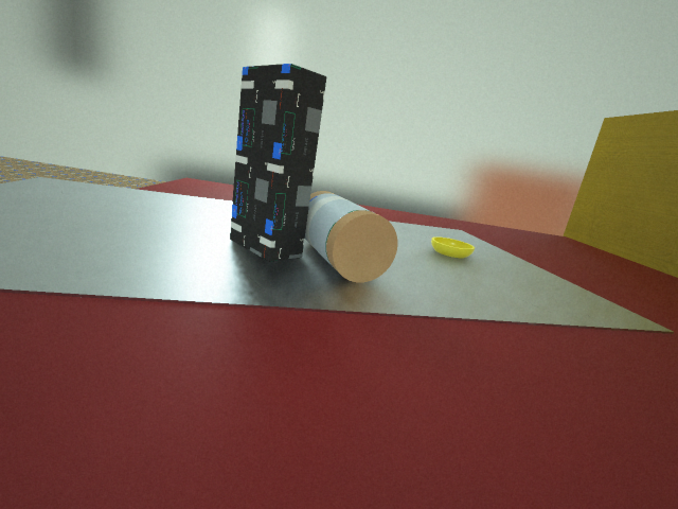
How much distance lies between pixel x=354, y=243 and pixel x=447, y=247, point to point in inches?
About 7.4 in.
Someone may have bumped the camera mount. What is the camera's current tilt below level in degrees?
About 16°.
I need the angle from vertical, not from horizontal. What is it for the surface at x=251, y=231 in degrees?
About 0°.
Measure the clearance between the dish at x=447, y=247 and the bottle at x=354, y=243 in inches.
About 4.8 in.
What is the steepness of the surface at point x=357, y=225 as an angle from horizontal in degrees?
About 90°.
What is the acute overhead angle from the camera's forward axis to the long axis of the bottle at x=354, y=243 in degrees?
About 24°.
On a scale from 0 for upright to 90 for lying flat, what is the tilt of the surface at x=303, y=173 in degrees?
About 0°.
